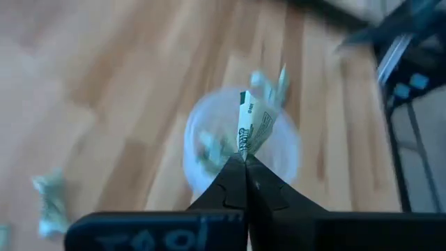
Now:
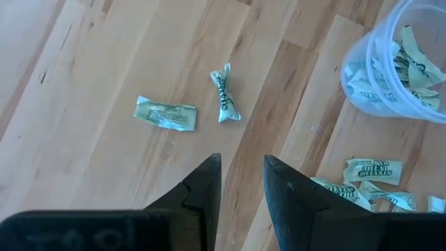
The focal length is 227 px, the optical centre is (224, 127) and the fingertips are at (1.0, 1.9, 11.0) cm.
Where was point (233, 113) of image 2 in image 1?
[58, 224]
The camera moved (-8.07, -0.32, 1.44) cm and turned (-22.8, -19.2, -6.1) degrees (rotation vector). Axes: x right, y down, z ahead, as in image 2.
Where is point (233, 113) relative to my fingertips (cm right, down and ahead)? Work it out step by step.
In image 1: (58, 224)
Lens distortion: small
Without the rotation = (58, 224) rotated by (22.8, 19.2, 6.1) degrees = (158, 110)
Shift in x = 158 - 233 = -75 px
Pixels from centre = 158 - 224 = -66 px
Depth = (focal length * move right - pixels from centre * move ahead) / shift = (227 * (-8.07) - (-66) * 1.44) / (-75) = (-1831.89 - (-95.04)) / (-75) = -1736.85 / (-75) = 23.2 cm
Right of the camera = (x - centre x) * depth / focal length = (233 - 224) * 23.2 / 227 = 0.9 cm
Down from the camera = (y - centre y) * depth / focal length = (113 - 127) * 23.2 / 227 = -1.4 cm
From the fingertips = (right, down, depth) - fingertips = (0.9, -1.4, 23.2) - (1.0, 1.9, 11.0) = (-0.1, -3.3, 12.2) cm
Between the fingers? no
